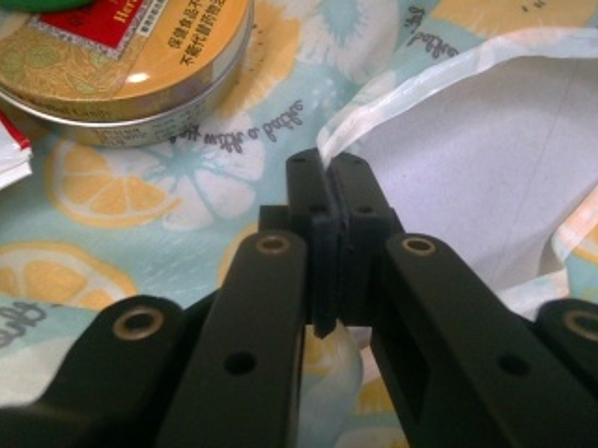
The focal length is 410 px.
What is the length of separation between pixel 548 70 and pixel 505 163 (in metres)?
0.032

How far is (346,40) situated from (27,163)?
0.093m

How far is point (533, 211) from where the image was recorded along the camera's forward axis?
121 mm

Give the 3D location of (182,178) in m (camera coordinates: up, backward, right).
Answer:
(0.012, -0.106, -0.031)

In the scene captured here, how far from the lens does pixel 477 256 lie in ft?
0.360

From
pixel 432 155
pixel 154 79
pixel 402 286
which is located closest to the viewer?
pixel 402 286

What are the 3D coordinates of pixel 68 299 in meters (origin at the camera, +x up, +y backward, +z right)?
(-0.018, -0.095, -0.054)

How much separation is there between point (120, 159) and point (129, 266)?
0.028 m

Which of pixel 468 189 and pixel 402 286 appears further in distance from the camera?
pixel 468 189

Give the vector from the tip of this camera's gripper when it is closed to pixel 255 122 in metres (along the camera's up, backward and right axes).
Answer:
(0.024, -0.005, -0.016)

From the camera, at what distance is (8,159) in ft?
0.296

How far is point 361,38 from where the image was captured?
4.91 inches

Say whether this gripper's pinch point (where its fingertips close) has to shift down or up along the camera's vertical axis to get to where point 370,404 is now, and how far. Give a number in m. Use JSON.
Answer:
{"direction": "down", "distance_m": 0.047}

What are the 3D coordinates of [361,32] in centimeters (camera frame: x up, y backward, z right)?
(5.9, -12.5, 1.9)

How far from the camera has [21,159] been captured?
0.090 m

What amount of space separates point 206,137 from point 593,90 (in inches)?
4.78

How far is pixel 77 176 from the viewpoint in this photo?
10.2cm

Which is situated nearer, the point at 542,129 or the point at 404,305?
the point at 404,305

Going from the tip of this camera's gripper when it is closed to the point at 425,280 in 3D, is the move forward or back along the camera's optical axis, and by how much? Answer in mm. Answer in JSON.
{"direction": "back", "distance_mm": 49}

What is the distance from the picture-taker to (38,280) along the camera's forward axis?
9.4 centimetres

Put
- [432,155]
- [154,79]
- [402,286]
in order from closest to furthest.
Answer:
[402,286]
[154,79]
[432,155]

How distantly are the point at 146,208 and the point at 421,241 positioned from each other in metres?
0.069

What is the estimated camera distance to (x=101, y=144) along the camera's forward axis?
102mm

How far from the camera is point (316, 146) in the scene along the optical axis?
10.8cm

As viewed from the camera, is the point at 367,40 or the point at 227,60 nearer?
the point at 227,60

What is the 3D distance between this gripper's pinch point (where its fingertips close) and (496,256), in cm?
5.3

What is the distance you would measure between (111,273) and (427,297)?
0.076m
